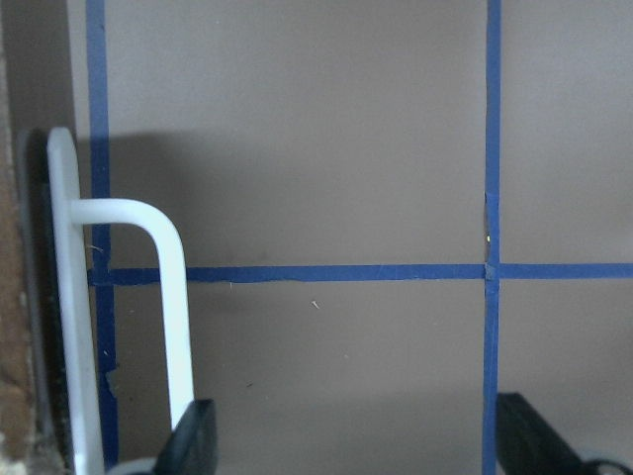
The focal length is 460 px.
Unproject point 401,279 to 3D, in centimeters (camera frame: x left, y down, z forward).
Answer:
(-5.2, 2.5, 29.0)

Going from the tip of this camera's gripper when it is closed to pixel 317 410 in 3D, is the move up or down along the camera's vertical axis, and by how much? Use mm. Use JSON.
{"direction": "down", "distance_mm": 49}

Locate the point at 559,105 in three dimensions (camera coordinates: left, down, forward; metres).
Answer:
(-0.157, -0.087, 0.299)

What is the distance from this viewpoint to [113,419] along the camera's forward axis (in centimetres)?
26.8

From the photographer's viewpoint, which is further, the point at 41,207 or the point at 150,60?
the point at 150,60

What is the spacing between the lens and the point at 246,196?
274 millimetres

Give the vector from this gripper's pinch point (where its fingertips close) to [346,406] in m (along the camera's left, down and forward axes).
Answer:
(-0.006, 0.047, 0.128)

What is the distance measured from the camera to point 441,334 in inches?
11.63

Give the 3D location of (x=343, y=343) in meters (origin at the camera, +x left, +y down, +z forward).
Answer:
(-0.016, 0.065, 0.286)

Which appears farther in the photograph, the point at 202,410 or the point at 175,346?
the point at 175,346

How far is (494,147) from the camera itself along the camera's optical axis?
0.964 feet

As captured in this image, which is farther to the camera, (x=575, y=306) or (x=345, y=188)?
(x=575, y=306)

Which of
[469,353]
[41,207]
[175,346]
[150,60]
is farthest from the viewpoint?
[469,353]

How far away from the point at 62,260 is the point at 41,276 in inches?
0.44

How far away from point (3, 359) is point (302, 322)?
0.19m

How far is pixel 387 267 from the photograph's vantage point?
0.944ft

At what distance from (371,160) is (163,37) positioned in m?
0.14

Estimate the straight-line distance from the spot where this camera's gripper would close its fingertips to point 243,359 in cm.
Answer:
13.1

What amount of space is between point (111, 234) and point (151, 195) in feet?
0.10

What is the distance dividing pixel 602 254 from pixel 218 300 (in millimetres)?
255

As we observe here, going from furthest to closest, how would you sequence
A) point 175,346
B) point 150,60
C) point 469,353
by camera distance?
point 469,353 → point 150,60 → point 175,346

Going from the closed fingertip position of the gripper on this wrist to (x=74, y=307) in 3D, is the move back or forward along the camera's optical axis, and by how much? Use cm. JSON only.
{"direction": "back", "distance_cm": 2.9}

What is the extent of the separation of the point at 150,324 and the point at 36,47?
0.17m

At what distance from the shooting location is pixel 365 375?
0.29 m

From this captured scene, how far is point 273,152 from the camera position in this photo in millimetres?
275

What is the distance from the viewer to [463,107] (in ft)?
0.95

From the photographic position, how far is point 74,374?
13.1cm
